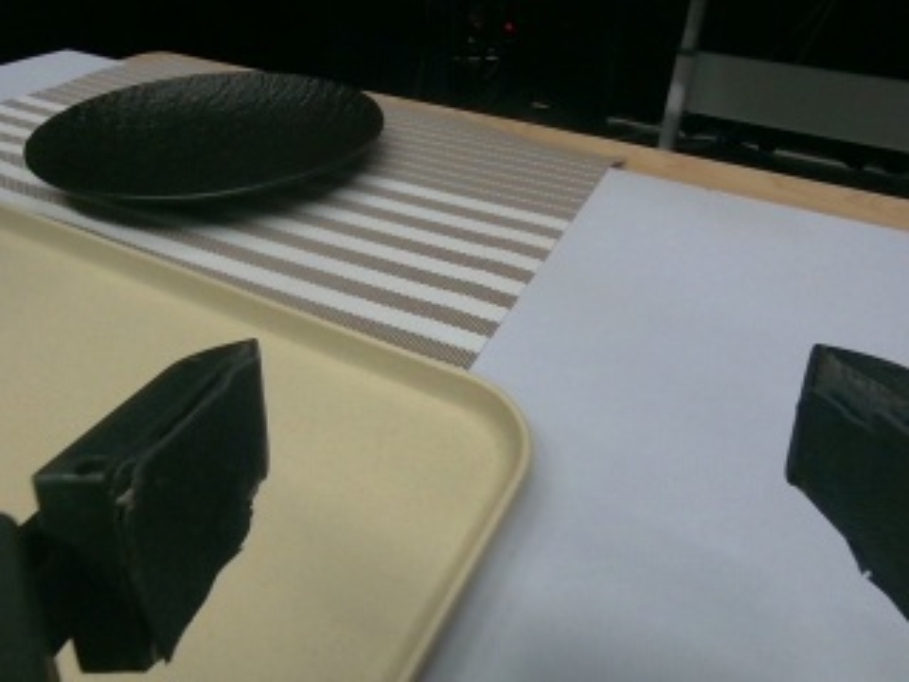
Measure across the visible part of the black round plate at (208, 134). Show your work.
Actual span ≈ 20.5 cm
Edges: (23, 154), (382, 118)
Span in pixels = √((382 − 23)² + (154 − 118)²) = 361 px
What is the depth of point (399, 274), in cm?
29.8
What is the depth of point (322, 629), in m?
0.163
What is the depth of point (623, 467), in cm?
21.0
